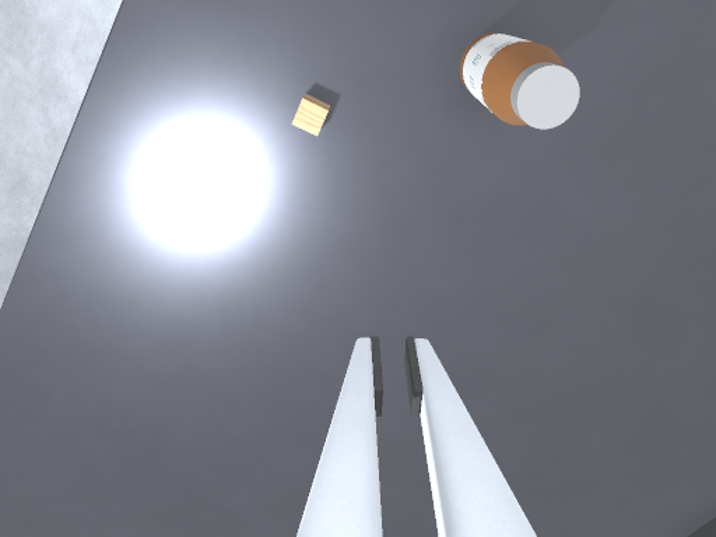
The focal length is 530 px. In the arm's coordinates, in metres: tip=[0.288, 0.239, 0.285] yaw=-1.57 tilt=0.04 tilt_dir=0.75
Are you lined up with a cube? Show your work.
Cube: pixel (311, 115)
Spot straight below the gripper: (375, 119)
Offset right in the image ≈ -0.046 m
Offset up in the image ≈ 0.005 m
Image right, in the arm's axes = (cos(yaw), sin(yaw)) = (cos(-1.57), sin(-1.57)) = (0.001, -1.000)
Image up, in the arm's axes = (-sin(yaw), cos(yaw)) = (1.000, 0.001)
Move = offset right * image right + offset up * image up = -0.046 * (0.001, -1.000) + 0.005 * (1.000, 0.001) = (0.005, 0.046) m
New position = tip + move = (0.288, 0.239) + (0.005, 0.046) = (0.293, 0.285) m
Distance to move = sqrt(0.005^2 + 0.046^2) = 0.046 m
Lined up (within 0.02 m)? 0.046 >= 0.02, so no
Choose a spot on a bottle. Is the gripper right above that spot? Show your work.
Bottle: pixel (519, 80)
Spot straight below the gripper: (375, 119)
Offset right in the image ≈ 0.067 m
Offset up in the image ≈ 0.046 m
Image right, in the arm's axes = (cos(yaw), sin(yaw)) = (cos(-1.57), sin(-1.57)) = (0.001, -1.000)
Image up, in the arm's axes = (-sin(yaw), cos(yaw)) = (1.000, 0.001)
Move = offset right * image right + offset up * image up = 0.067 * (0.001, -1.000) + 0.046 * (1.000, 0.001) = (0.046, -0.067) m
New position = tip + move = (0.288, 0.239) + (0.046, -0.067) = (0.334, 0.172) m
Distance to move = sqrt(0.046^2 + (-0.067)^2) = 0.081 m
Lined up (within 0.02 m)? 0.081 >= 0.02, so no
